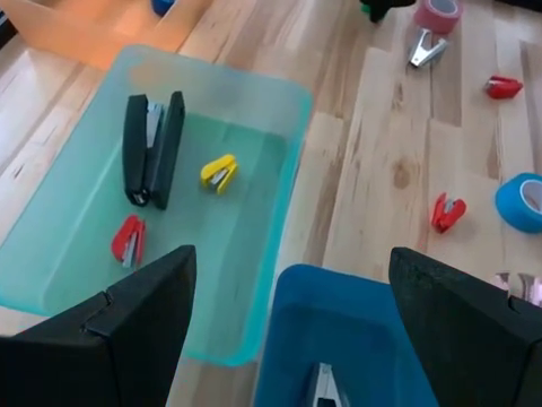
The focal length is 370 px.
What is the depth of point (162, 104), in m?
0.382
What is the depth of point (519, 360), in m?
0.061
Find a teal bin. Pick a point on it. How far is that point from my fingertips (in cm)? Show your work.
Where the fingertips would meet: at (295, 271), depth: about 11.0 cm
Teal bin: at (52, 266), depth: about 30.7 cm
Forward = object depth - fingertip depth = 30.7 - 11.0 = 19.7 cm
Right of the fingertips: about -18.7 cm
Down from the fingertips: about 3.1 cm
Distance = sqrt(forward^2 + right^2 + down^2) = sqrt(19.7^2 + (-18.7)^2 + 3.1^2) = 27.3 cm
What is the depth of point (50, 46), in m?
0.415
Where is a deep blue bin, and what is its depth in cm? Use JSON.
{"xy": [335, 323], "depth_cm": 31.6}
